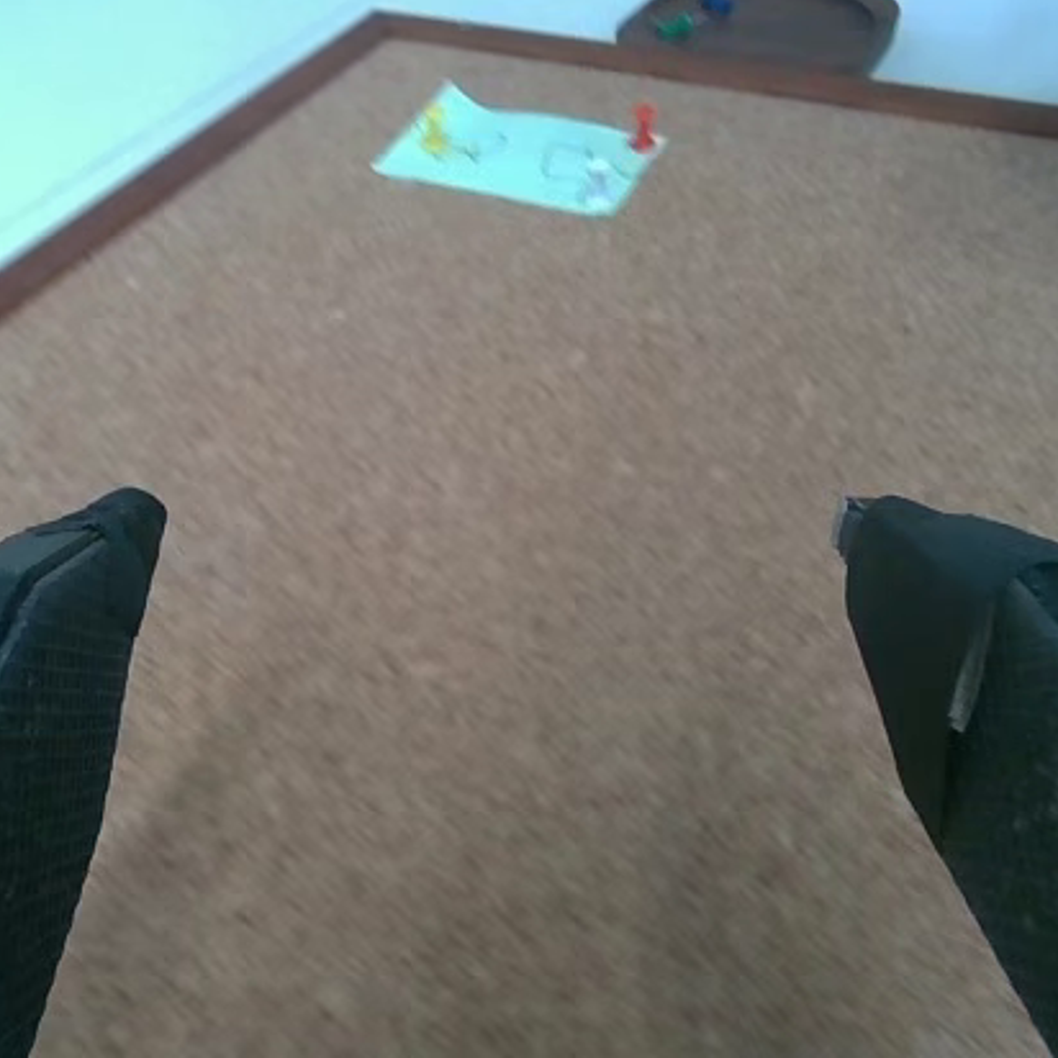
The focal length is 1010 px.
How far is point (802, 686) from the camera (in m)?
0.16
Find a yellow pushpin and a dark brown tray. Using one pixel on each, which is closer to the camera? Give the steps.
Yellow pushpin: pixel (437, 139), depth ≈ 31.1 cm
Dark brown tray: pixel (789, 19), depth ≈ 37.4 cm
Depths: 31.1 < 37.4
Closer: yellow pushpin
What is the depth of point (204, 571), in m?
0.19
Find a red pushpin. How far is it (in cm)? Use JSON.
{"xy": [643, 139], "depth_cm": 29.9}
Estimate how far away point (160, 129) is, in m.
0.37
